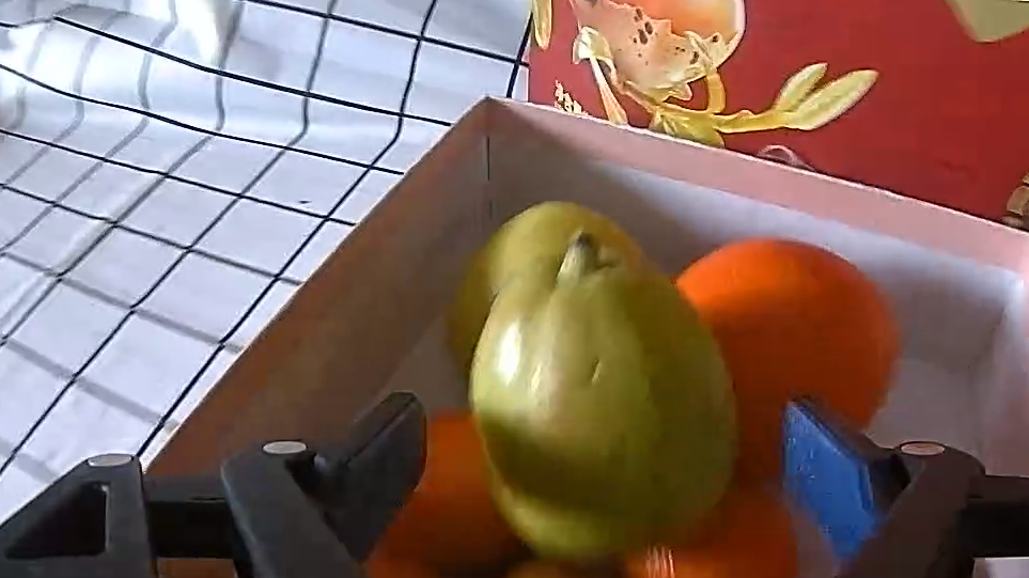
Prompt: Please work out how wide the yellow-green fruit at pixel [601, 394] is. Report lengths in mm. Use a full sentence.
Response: Measured across, the yellow-green fruit at pixel [601, 394] comes to 51 millimetres.

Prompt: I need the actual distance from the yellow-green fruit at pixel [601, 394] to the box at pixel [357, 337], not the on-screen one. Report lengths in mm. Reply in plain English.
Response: Straight-line distance, the yellow-green fruit at pixel [601, 394] to the box at pixel [357, 337]: 98 millimetres.

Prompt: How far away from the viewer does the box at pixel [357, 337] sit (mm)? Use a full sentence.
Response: The distance from the camera to the box at pixel [357, 337] is 216 millimetres.

